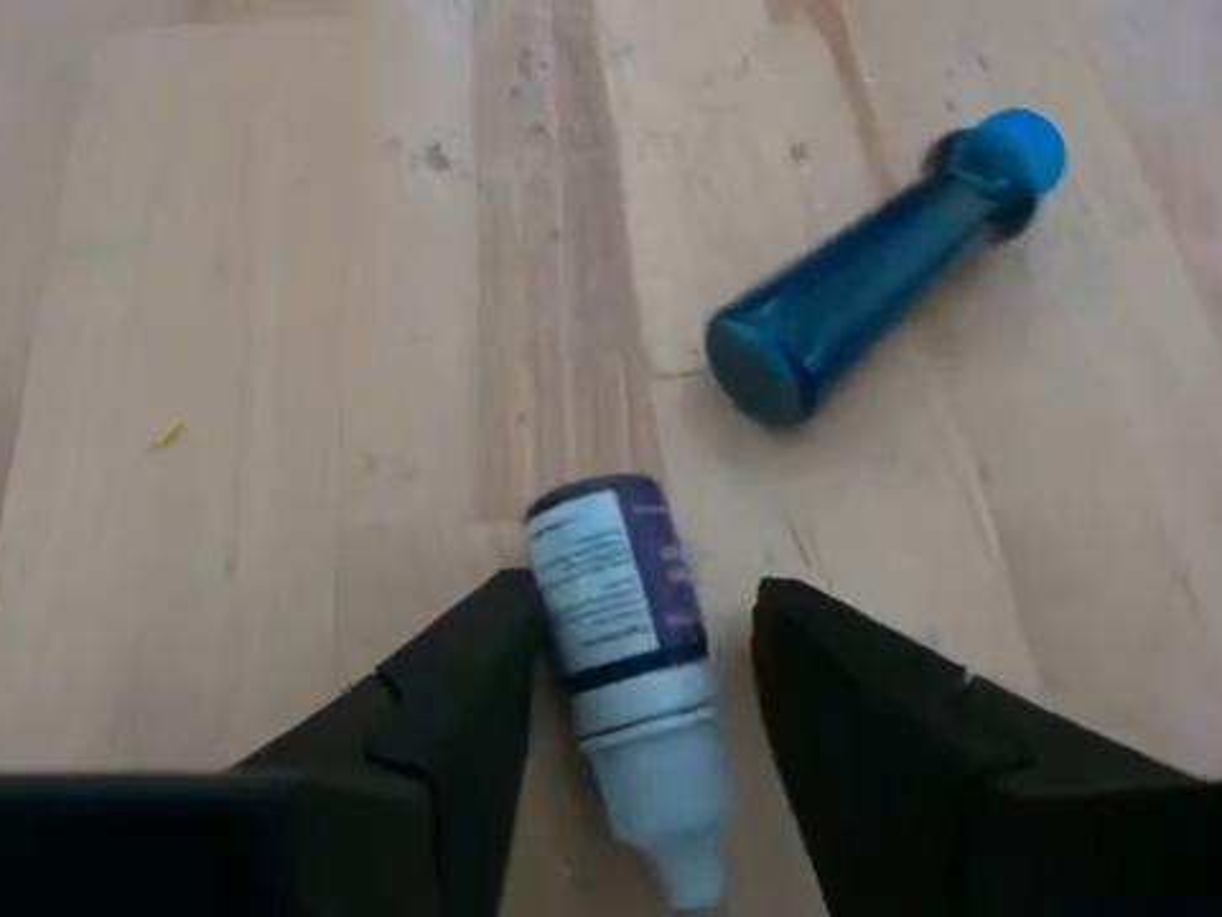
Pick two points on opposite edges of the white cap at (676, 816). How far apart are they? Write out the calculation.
Actual span ≈ 1.3 cm
Edge pixels: (616, 835), (728, 801)
Apparent span = √((728 - 616)² + (835 - 801)²) = 117 px
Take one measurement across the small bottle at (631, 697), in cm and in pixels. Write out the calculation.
Actual span ≈ 1.7 cm
Edge pixels: (573, 713), (713, 675)
Apparent span = √((713 - 573)² + (713 - 675)²) = 145 px
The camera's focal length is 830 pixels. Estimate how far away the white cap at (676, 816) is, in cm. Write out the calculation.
Distance = focal length × actual span / apparent span = 830 × 1.3 / 117 = 9.2 cm
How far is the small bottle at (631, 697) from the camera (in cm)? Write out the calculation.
Distance = focal length × actual span / apparent span = 830 × 1.7 / 145 = 9.7 cm
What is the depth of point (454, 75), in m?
0.149
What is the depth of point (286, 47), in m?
0.148
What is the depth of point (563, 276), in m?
0.135
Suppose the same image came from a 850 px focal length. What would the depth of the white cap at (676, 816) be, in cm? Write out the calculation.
Distance = focal length × actual span / apparent span = 850 × 1.3 / 117 = 9.4 cm
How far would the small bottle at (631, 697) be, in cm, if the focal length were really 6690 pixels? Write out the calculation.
Distance = focal length × actual span / apparent span = 6690 × 1.7 / 145 = 78.4 cm
